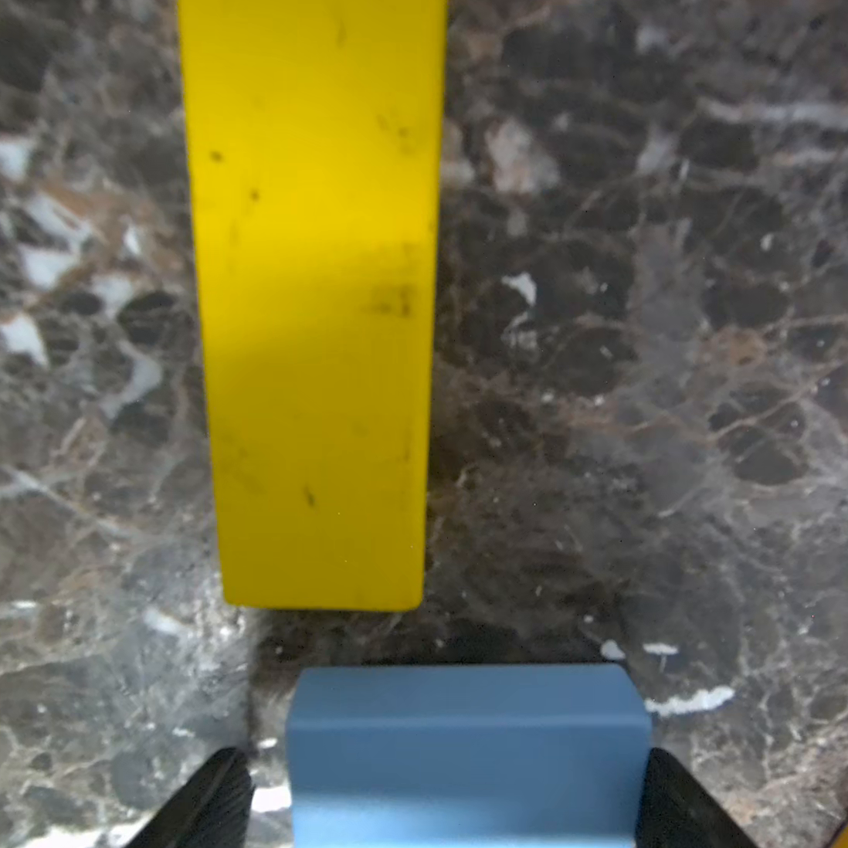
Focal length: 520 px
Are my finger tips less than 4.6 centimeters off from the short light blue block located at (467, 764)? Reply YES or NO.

YES

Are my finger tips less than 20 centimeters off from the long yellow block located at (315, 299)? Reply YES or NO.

YES

